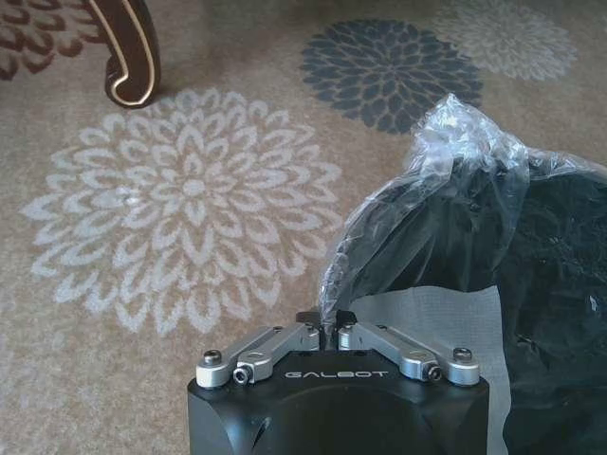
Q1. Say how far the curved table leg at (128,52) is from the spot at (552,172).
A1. about 58.6 centimetres

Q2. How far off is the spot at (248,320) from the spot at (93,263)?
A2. about 21.9 centimetres

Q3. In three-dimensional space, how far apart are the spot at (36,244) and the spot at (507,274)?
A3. about 54.9 centimetres

